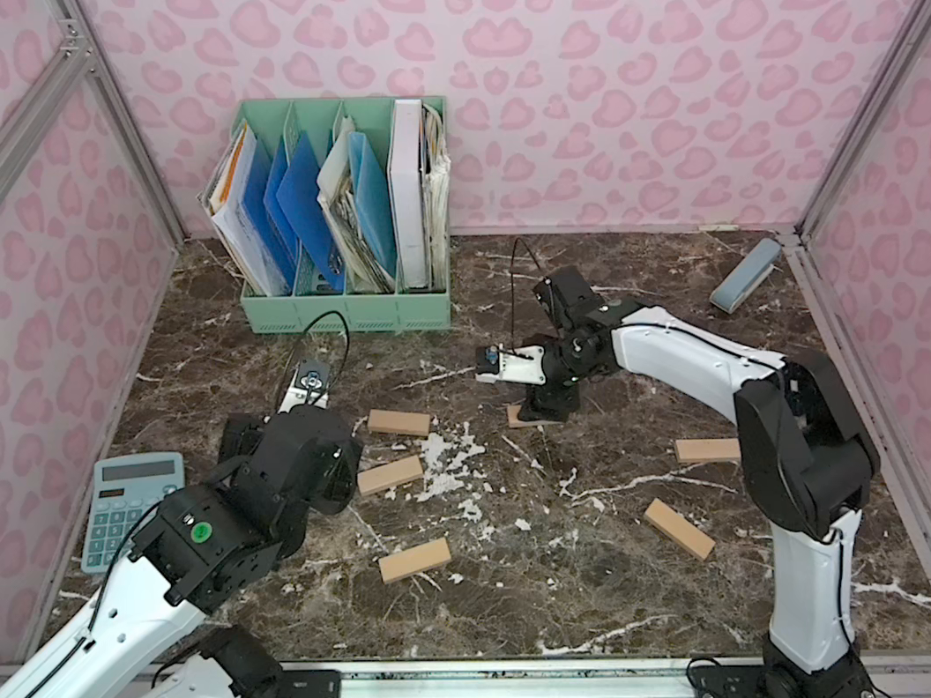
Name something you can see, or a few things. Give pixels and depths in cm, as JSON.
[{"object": "wooden block", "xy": [405, 423], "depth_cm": 98.6}, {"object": "blue folders in organizer", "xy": [289, 212], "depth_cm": 100.8}, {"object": "green file organizer", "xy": [324, 214], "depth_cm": 97.3}, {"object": "wooden block", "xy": [434, 554], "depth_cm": 85.8}, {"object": "white folder in organizer", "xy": [407, 187], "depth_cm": 96.1}]
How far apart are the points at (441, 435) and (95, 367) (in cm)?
54.9
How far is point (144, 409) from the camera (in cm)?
100.9
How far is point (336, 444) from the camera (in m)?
0.547
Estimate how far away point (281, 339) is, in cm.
108.8
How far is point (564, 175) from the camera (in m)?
1.183
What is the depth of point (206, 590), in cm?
47.4
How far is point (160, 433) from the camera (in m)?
0.983
